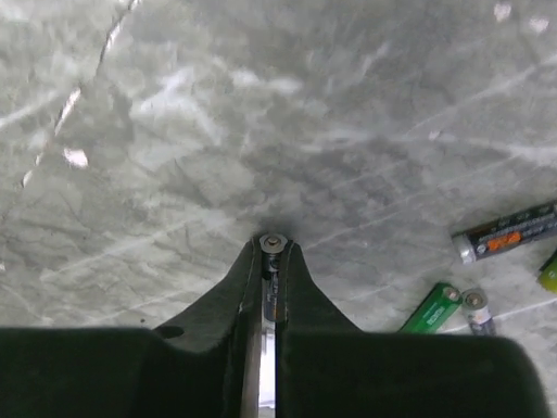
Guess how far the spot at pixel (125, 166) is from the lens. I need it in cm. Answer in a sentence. The spot at pixel (125, 166) is at a depth of 12.9 cm.
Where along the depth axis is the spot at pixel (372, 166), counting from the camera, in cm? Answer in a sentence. Seen from the camera, the spot at pixel (372, 166) lies at a depth of 12.9 cm.
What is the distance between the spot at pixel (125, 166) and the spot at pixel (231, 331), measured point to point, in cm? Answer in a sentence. The distance separating the spot at pixel (125, 166) and the spot at pixel (231, 331) is roughly 7.4 cm.
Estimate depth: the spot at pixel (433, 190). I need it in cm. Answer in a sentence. The spot at pixel (433, 190) is at a depth of 13.5 cm.
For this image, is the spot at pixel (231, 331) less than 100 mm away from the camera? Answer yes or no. Yes
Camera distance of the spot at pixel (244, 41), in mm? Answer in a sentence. The spot at pixel (244, 41) appears at a camera distance of 105 mm.
